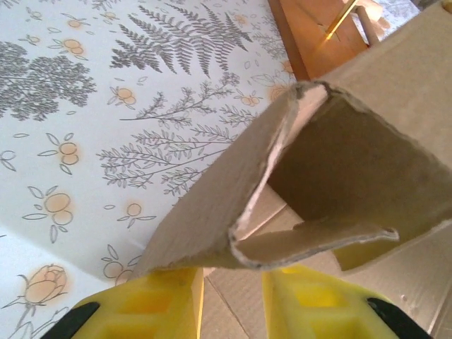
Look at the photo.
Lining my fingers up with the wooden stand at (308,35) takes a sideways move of 9 centimeters to the right.
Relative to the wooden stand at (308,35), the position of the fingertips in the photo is lower.
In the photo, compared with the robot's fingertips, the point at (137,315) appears lower.
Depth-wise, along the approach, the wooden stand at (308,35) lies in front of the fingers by 28 centimeters.
